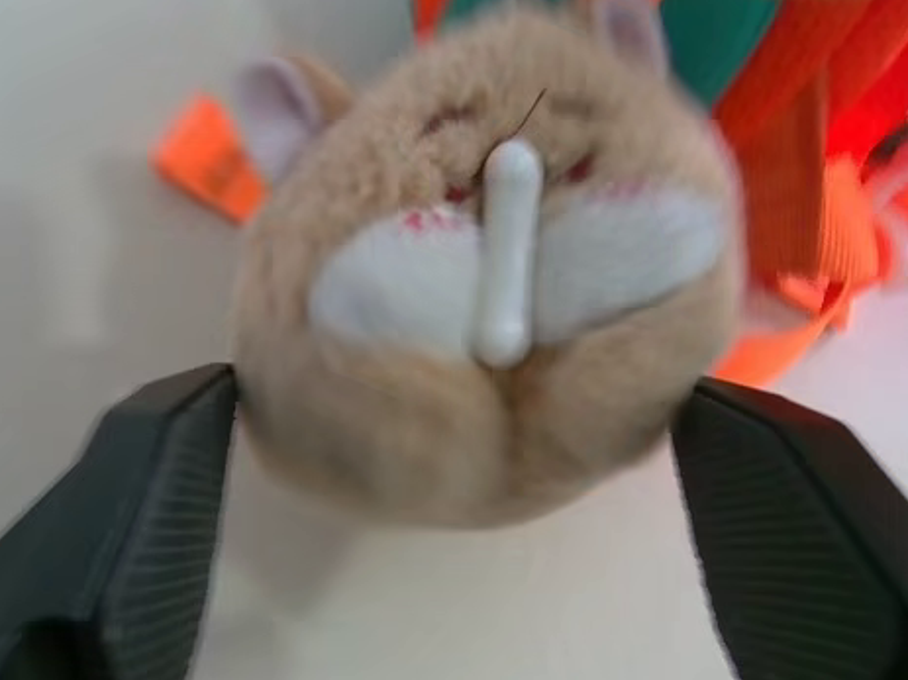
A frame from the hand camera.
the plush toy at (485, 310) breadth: 6.2 centimetres
